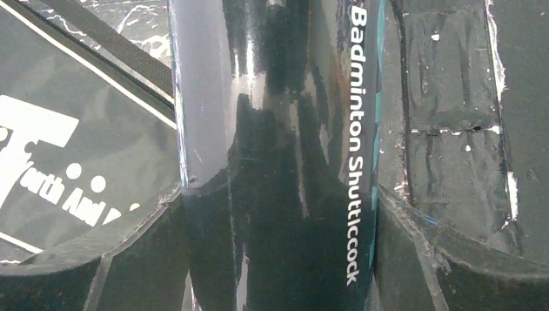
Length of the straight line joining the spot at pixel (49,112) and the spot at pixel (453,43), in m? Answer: roughly 0.33 m
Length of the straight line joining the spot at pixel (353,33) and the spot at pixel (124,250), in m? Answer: roughly 0.07 m
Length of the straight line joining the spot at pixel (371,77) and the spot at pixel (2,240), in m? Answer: roughly 0.34 m
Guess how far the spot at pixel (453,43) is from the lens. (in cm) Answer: roughly 28 cm
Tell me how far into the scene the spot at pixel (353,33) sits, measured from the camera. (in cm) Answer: roughly 9 cm
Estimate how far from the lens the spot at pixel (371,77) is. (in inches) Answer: roughly 4 in
